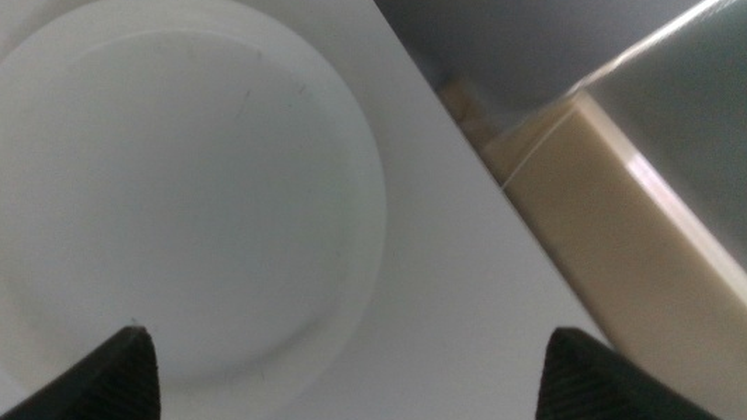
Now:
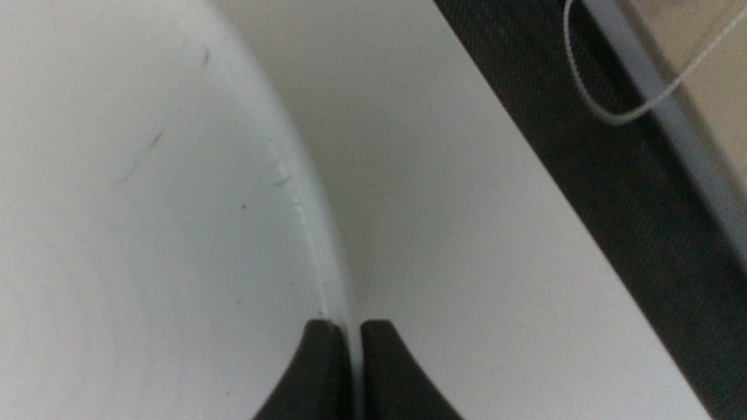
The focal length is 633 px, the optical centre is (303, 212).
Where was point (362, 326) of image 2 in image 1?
on the gripper
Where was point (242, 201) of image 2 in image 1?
[249, 87]
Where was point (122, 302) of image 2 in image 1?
[181, 139]
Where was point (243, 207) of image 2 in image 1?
[250, 90]
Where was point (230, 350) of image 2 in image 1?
[237, 160]
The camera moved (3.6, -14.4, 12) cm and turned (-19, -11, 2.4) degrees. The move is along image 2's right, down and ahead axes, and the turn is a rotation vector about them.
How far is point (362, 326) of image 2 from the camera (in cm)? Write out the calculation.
Same point in image 1: it moves with the camera, so can't triangulate
Depth by eye ≈ 11.8 cm
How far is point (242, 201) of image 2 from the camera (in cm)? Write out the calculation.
Same point in image 1: (249, 87)
Lens distortion: small
Corrected for the turn = (249, 87) rotated by (19, 11, -2.4) degrees = (362, -157)
Shift in y = -157 − 201 = -358 px
Pixels from centre = -157 − 212 = -369 px
Depth = (focal length × move down − pixels from centre × move ahead) ÷ shift = (633 × (-14.4) − (-369) × 12) ÷ (-358) = (-9115.2 − (-4428)) ÷ (-358) = -4687.2 ÷ (-358) = 13.1 cm
